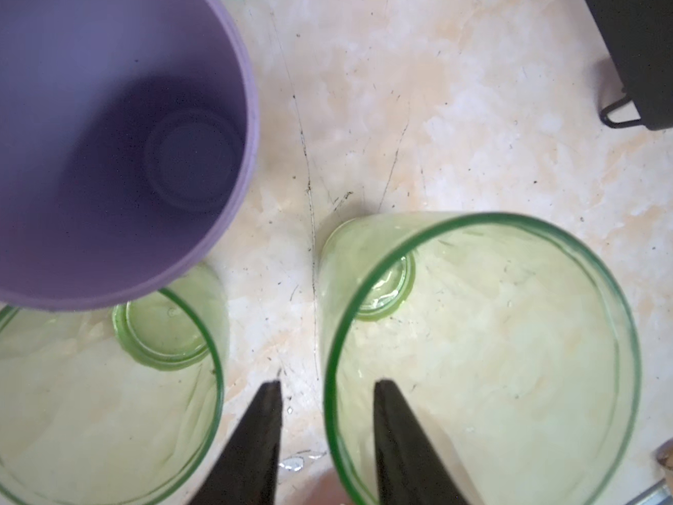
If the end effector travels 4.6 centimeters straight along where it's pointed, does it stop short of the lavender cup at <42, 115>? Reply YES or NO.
YES
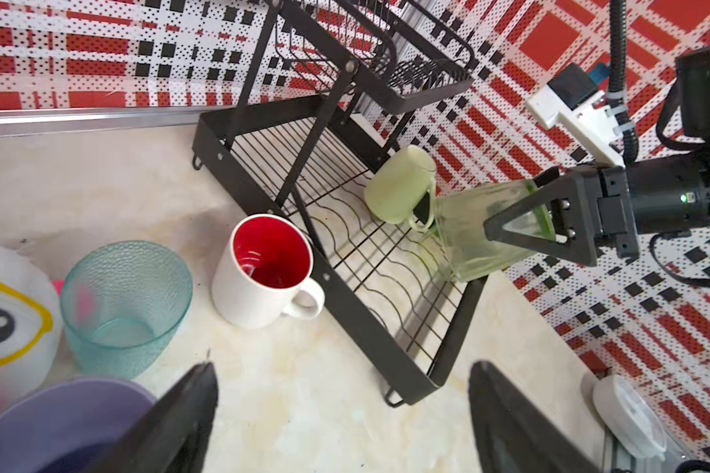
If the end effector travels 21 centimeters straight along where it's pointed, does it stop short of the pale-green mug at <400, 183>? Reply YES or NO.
YES
